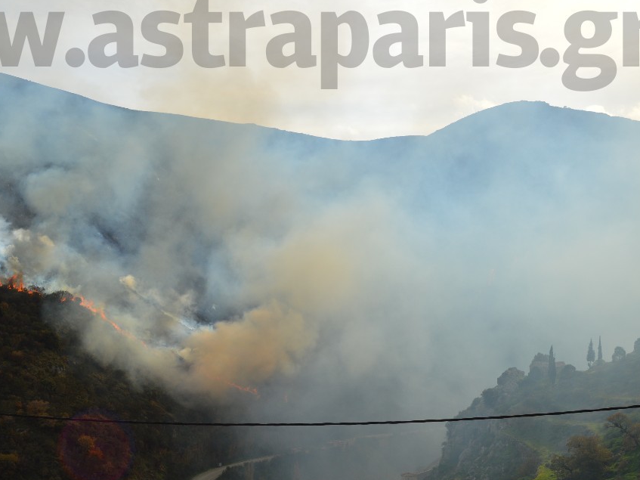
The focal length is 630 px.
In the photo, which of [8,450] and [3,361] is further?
[3,361]

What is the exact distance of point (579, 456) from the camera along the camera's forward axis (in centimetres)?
6650

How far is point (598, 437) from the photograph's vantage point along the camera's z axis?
74.5 meters

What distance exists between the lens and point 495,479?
249ft

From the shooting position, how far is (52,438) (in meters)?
64.2

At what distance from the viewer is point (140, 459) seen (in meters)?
72.0

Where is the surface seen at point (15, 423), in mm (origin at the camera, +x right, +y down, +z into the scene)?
(-31774, 19143, 63006)

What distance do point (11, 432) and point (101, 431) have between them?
1272cm

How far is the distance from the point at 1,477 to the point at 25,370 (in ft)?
57.3

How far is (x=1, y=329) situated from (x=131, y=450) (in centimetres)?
2206

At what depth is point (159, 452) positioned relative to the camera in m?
76.1

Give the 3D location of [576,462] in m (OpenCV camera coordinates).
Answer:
(26.32, 23.05, 66.45)

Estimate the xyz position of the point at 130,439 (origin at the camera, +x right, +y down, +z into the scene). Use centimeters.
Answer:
(-2301, 2416, 7411)

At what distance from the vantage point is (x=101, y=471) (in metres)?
64.7

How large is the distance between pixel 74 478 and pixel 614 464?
54.9 meters

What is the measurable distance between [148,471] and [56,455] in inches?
504

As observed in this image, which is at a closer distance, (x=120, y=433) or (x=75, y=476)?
(x=75, y=476)

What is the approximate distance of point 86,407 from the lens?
73.8 metres

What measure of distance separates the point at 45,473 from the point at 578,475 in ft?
175

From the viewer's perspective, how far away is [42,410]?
67104 millimetres

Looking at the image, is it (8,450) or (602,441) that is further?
(602,441)
